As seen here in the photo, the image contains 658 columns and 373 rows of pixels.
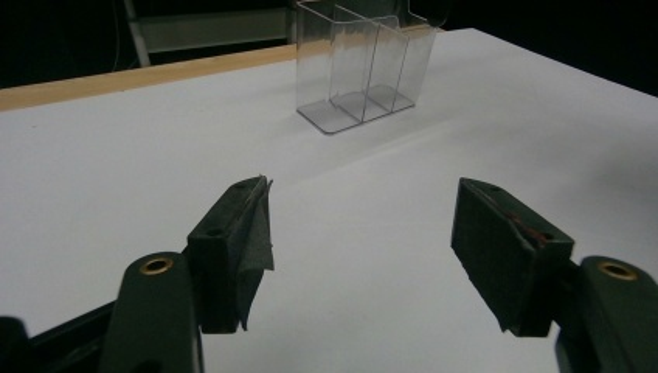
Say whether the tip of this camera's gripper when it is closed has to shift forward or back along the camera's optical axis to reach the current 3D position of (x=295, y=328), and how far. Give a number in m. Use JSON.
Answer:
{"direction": "forward", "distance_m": 0.063}

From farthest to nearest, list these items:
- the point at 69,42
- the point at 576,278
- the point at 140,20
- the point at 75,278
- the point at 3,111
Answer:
the point at 140,20 → the point at 69,42 → the point at 3,111 → the point at 75,278 → the point at 576,278

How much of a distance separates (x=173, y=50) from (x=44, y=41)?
1.475 feet

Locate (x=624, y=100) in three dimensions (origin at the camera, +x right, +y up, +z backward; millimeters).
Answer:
(393, 116, -445)

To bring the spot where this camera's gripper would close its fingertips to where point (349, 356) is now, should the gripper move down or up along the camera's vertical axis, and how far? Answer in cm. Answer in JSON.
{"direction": "down", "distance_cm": 7.8}

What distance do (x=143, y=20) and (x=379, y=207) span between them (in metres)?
1.55

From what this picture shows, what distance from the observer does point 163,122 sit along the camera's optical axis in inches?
12.26

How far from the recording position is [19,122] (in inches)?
11.43

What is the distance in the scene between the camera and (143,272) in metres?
0.07

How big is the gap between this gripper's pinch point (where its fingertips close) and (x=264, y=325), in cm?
10.1

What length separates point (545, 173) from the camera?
0.30 meters

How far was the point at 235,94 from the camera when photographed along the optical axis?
363 millimetres

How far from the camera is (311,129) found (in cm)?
32.3

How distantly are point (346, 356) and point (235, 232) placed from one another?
124 millimetres

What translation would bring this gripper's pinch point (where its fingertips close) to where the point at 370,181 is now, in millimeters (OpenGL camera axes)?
(23, 12, -161)

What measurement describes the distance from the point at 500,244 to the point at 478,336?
13.3 centimetres

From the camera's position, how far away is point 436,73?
454 mm

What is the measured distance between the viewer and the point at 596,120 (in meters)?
0.39

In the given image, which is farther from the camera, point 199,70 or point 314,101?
point 199,70

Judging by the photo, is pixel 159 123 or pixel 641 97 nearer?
pixel 159 123

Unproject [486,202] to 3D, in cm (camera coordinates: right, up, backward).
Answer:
(3.9, -0.4, -8.3)

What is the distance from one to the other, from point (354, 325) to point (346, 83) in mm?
198

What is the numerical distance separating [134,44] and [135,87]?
1.27 meters

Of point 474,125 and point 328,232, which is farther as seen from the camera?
point 474,125

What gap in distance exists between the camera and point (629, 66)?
585mm

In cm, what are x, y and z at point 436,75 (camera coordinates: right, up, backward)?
(14.3, 14.9, -44.8)

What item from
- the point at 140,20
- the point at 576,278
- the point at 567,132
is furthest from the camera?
the point at 140,20
